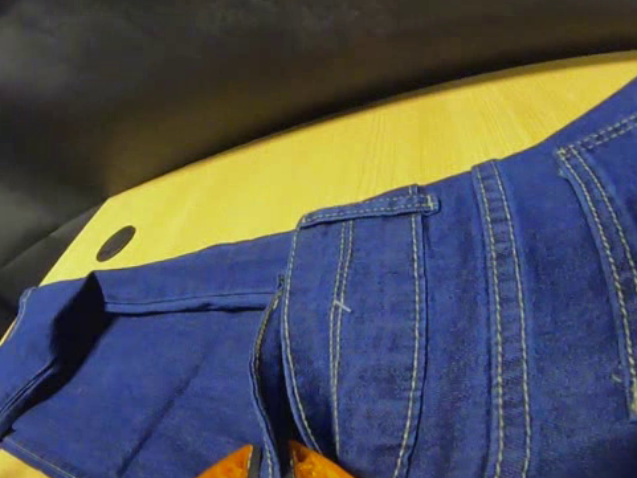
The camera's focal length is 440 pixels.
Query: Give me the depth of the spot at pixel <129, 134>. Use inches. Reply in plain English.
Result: In camera coordinates, the spot at pixel <129, 134> has a depth of 16.7 inches.
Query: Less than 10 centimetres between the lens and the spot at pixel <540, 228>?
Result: No.
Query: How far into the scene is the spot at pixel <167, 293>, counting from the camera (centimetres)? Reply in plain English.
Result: The depth of the spot at pixel <167, 293> is 23.4 centimetres.
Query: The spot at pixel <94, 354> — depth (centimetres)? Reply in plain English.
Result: Along the camera's viewing axis, the spot at pixel <94, 354> is 22.7 centimetres out.
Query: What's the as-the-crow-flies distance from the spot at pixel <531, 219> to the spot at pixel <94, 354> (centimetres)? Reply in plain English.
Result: The 3D distance between the spot at pixel <531, 219> and the spot at pixel <94, 354> comes to 25.4 centimetres.
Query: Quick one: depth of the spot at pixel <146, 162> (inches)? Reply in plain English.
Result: The range from the camera to the spot at pixel <146, 162> is 17.8 inches.
